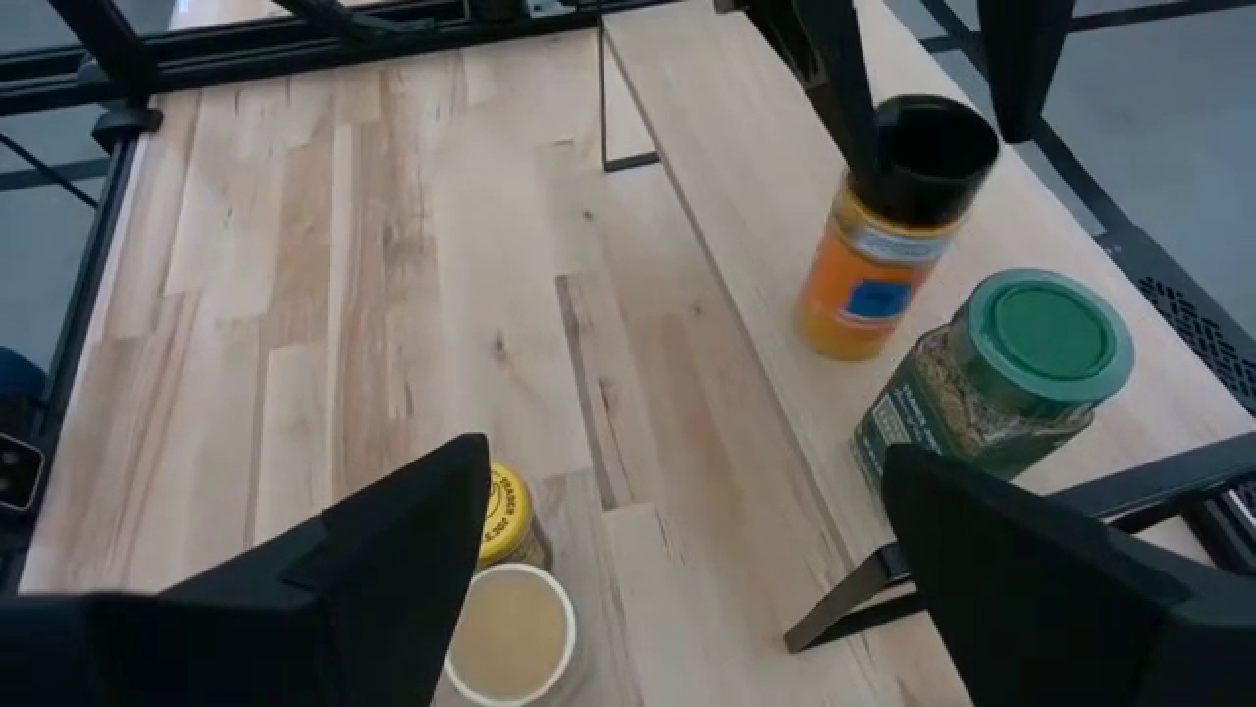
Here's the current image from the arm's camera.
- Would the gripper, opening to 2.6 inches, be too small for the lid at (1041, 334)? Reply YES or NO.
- NO
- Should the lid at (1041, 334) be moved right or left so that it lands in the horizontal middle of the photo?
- left
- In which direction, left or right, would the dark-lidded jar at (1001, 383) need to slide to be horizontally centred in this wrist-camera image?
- left
